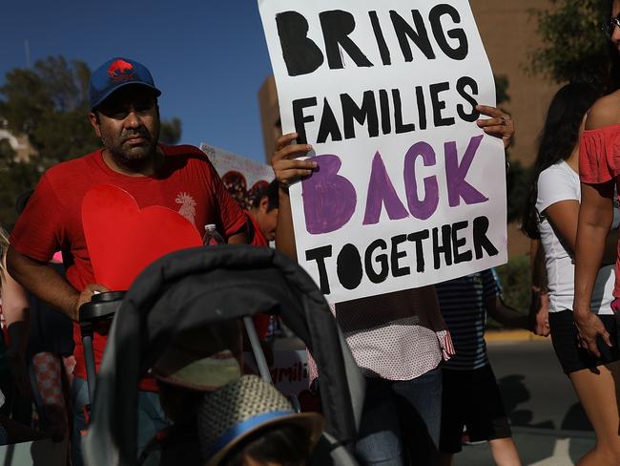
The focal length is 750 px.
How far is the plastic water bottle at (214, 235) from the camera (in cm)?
272.5
